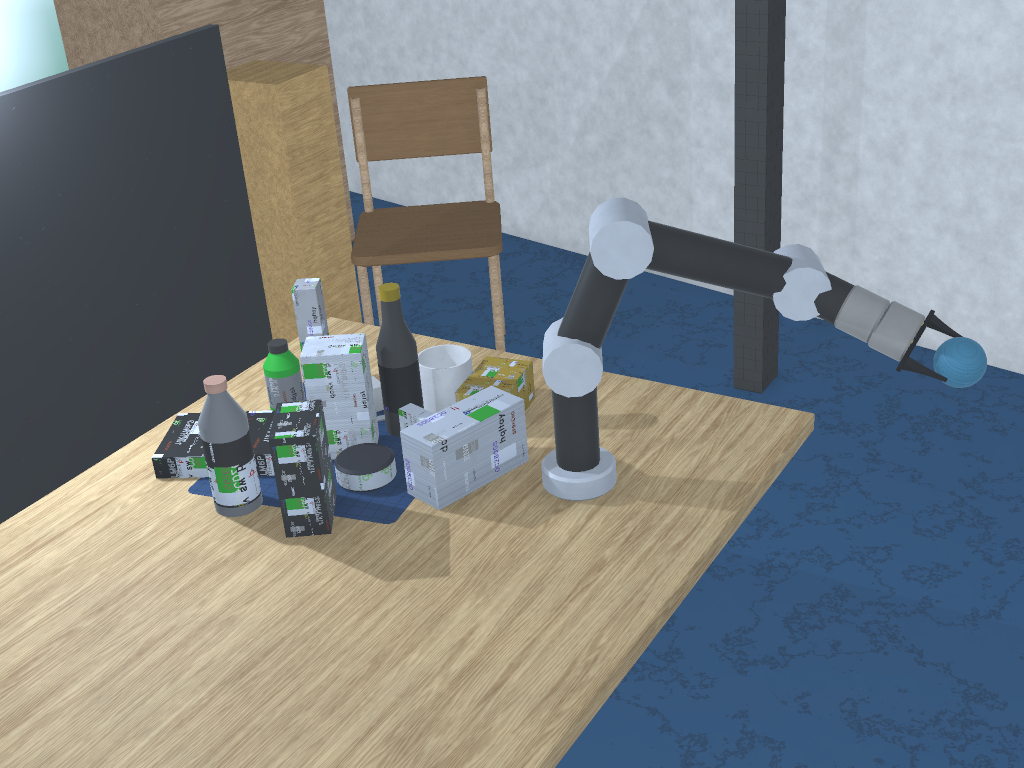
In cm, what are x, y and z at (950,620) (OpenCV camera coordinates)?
(95.4, 51.5, 287.4)

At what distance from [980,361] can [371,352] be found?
1.005 m

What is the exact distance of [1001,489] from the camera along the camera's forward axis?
10.877 ft

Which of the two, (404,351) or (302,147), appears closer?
(404,351)

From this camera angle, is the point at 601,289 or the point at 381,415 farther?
the point at 381,415

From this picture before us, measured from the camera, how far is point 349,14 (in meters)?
5.319

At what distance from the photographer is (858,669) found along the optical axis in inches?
108.44

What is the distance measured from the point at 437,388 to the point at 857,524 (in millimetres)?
1587

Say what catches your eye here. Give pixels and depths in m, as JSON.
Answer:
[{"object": "box", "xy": [464, 446], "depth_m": 1.784}, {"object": "bottle", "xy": [282, 374], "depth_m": 2.022}]

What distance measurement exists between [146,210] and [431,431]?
73.0cm

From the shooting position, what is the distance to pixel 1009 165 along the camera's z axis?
362.8 centimetres

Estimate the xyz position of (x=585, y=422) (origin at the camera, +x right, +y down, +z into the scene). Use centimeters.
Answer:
(9.7, 5.1, 175.2)

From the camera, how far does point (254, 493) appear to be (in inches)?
71.35

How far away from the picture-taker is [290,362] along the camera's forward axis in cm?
202.7

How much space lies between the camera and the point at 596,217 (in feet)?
5.443

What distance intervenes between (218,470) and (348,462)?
181 mm

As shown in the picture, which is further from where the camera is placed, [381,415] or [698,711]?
[698,711]

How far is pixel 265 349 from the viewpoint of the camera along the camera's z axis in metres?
2.504
